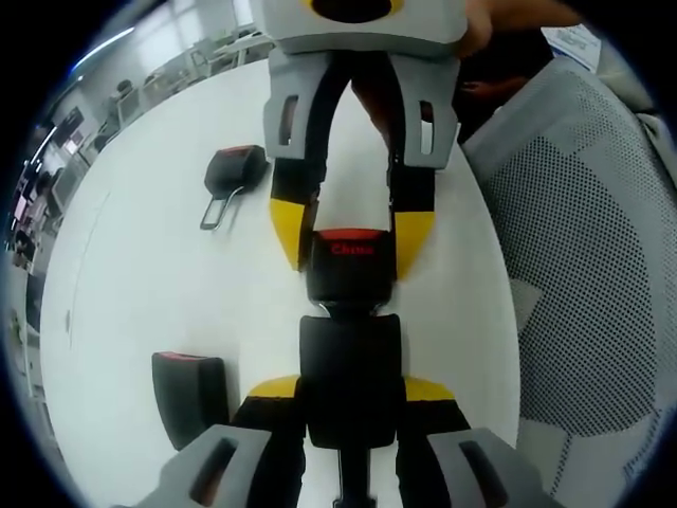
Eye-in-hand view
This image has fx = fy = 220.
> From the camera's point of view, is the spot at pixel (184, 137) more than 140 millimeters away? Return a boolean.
True
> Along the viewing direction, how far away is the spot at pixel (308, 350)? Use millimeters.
100 millimeters
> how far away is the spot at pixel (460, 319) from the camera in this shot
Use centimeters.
13.6 centimeters
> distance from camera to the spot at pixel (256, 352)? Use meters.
0.129 meters
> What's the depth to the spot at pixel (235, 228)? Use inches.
6.3 inches
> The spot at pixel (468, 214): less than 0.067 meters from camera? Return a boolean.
False
